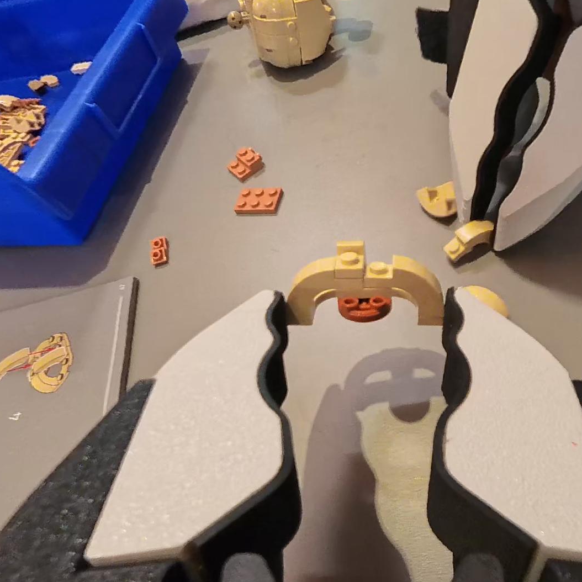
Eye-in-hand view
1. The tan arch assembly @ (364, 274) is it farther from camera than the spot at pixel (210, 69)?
No.
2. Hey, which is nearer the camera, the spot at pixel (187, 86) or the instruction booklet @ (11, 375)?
The instruction booklet @ (11, 375).
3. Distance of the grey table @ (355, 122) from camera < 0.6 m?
Yes.
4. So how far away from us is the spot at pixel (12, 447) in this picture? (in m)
~0.213 m.
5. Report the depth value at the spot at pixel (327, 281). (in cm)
~12.7 cm.
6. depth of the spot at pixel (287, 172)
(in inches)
~10.4 in.
